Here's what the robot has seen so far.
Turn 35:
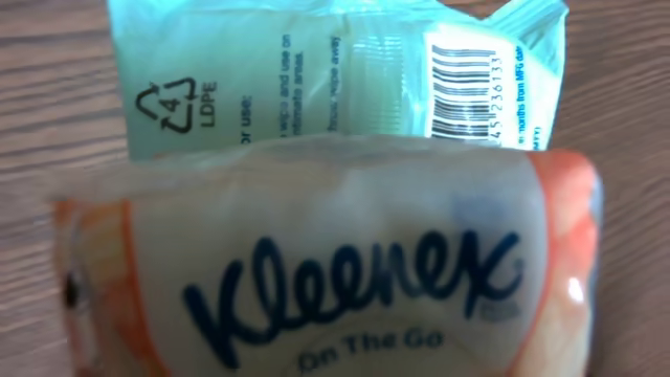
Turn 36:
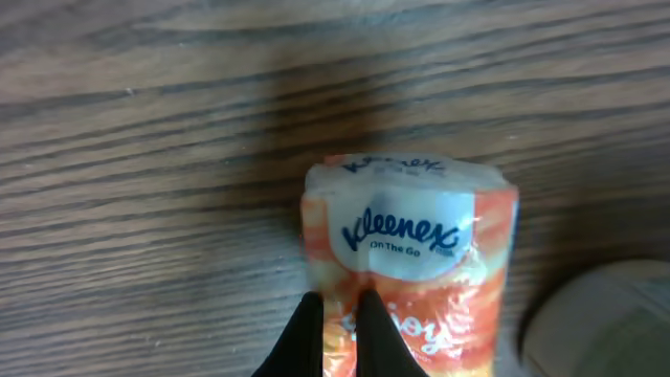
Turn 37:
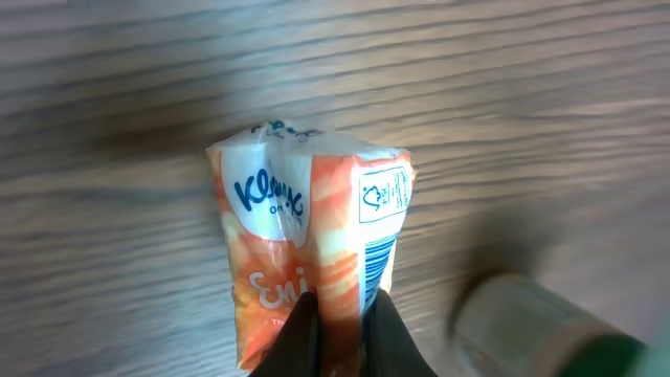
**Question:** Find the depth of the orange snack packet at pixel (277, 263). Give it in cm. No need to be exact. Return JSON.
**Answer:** {"result_cm": 10}

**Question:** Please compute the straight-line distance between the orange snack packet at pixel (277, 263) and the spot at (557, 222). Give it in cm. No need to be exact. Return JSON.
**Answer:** {"result_cm": 20}

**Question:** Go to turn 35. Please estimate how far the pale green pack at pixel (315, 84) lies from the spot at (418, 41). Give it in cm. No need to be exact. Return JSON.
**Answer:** {"result_cm": 5}

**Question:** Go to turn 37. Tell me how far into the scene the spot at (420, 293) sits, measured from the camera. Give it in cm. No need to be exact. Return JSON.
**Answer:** {"result_cm": 19}

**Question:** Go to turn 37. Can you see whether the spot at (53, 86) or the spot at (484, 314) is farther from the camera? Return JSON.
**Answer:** {"result": "spot at (484, 314)"}

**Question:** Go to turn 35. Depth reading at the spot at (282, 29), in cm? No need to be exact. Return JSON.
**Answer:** {"result_cm": 14}

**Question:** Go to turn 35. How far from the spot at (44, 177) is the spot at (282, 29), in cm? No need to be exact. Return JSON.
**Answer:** {"result_cm": 11}

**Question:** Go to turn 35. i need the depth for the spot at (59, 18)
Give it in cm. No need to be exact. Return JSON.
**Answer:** {"result_cm": 13}

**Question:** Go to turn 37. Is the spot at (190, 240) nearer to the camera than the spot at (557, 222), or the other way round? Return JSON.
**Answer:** {"result": "spot at (190, 240)"}

